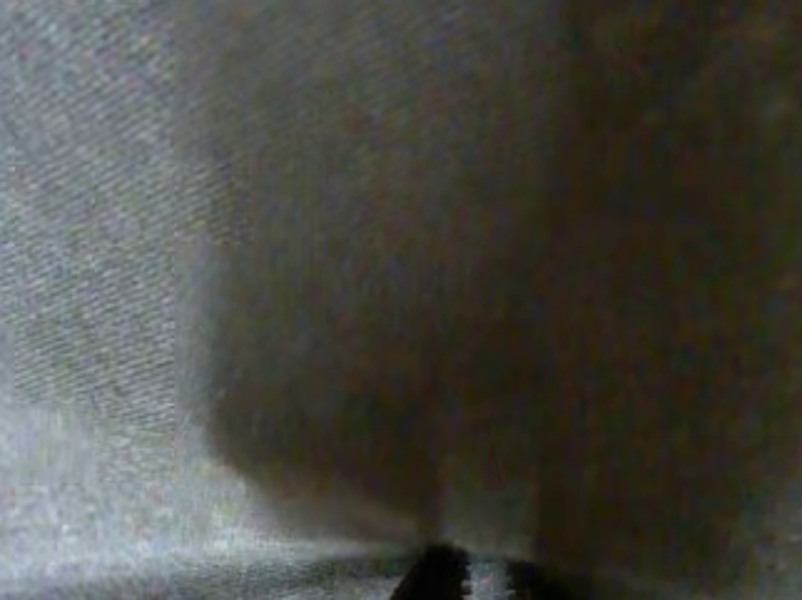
### Is the black fabric near (x=70, y=220) found on the right side of the jaws from the camera's view?
No

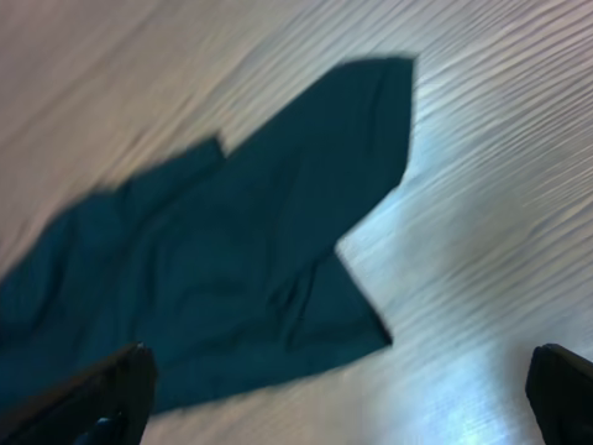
### Is the garment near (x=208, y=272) found on the right side of the jaws from the camera's view?
No

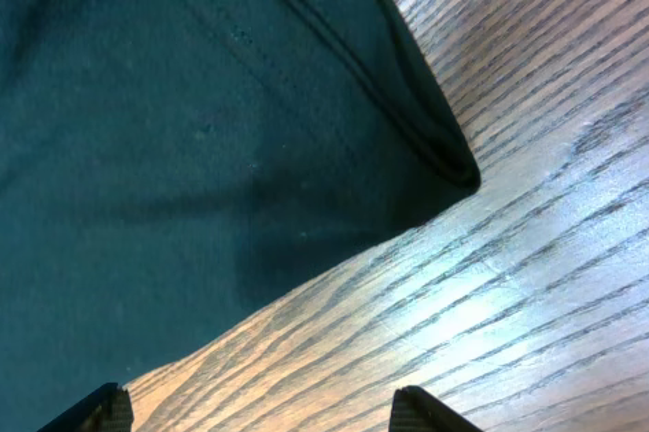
### Is the black cloth near (x=99, y=178) found on the right side of the jaws from the camera's view?
No

